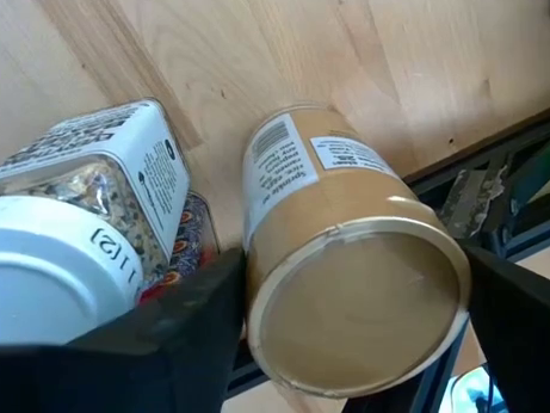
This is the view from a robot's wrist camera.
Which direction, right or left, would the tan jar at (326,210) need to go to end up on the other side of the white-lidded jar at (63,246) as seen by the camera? Left
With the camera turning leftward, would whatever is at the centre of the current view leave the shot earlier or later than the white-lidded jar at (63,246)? Earlier
